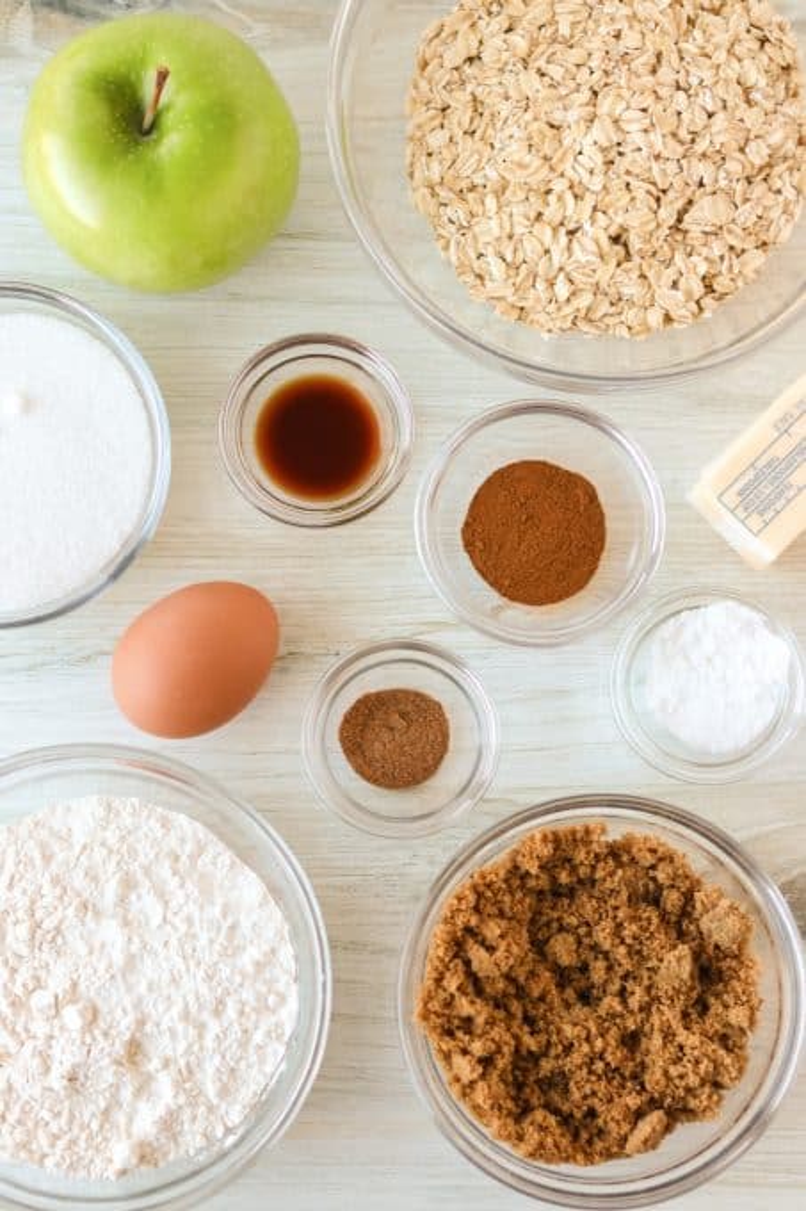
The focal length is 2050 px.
Operator: Depth to the brown egg, please.
[A] 32.9 cm
[B] 113.7 cm
[C] 211.4 cm
[D] 61.2 cm
Robot: [D] 61.2 cm
Operator: Estimate depth: the glass bowl rim located at (563, 414).
[A] 17.6 cm
[B] 65.7 cm
[C] 34.0 cm
Robot: [B] 65.7 cm
Operator: Distance between the glass bowl rim located at (563, 414) and the green apple located at (159, 152) please
[A] 27.5 cm
[B] 4.9 cm
[C] 8.7 cm
[D] 15.5 cm
Robot: [D] 15.5 cm
